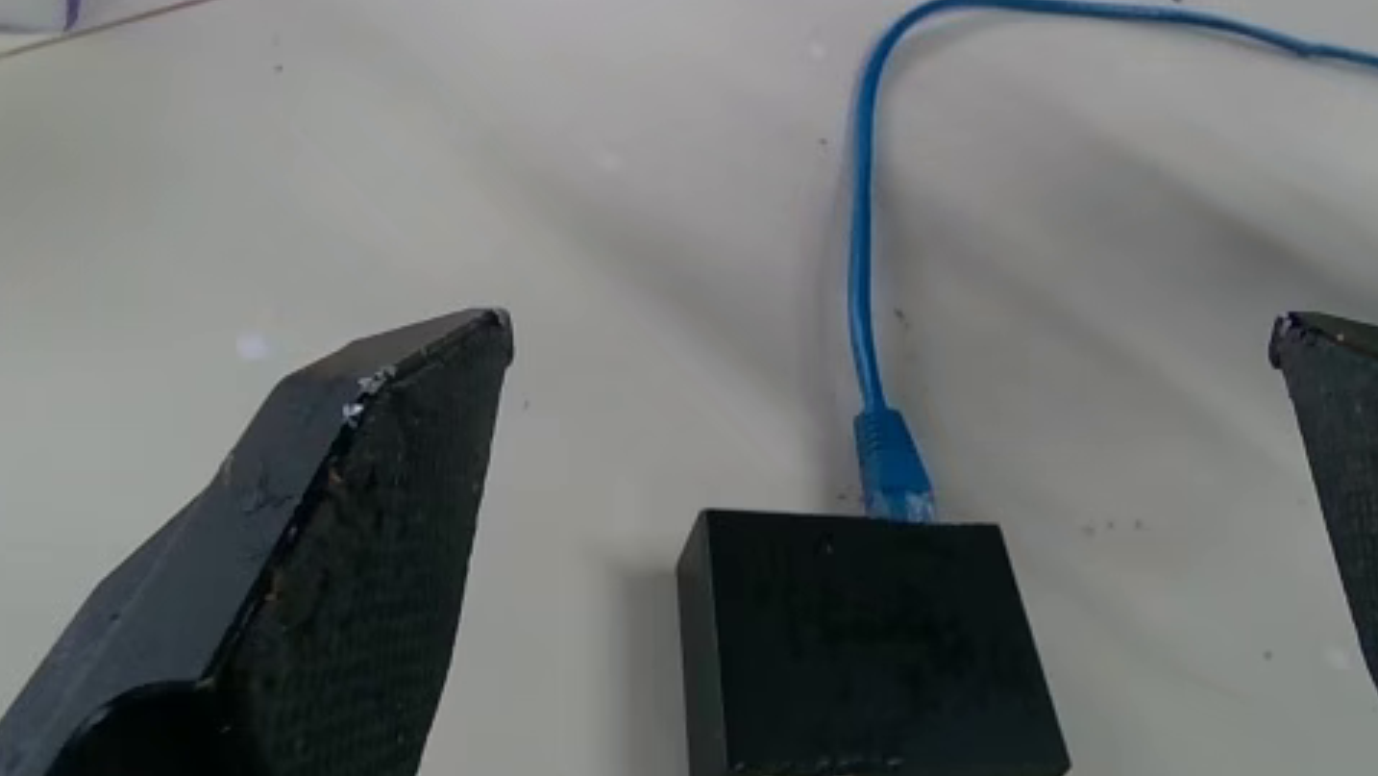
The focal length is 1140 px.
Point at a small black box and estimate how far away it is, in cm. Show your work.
Pixel: (863, 673)
Opposite edges: (683, 667), (1035, 658)
Size in pixels = sqrt((1035 - 683)**2 + (667 - 658)**2) = 352 px
True size ~ 5.3 cm
Depth = focal length * true size / size in pixels = 1140 * 5.3 / 352 = 17.2 cm
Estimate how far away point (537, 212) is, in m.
0.229
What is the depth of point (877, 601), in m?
0.170
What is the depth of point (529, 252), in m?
0.220
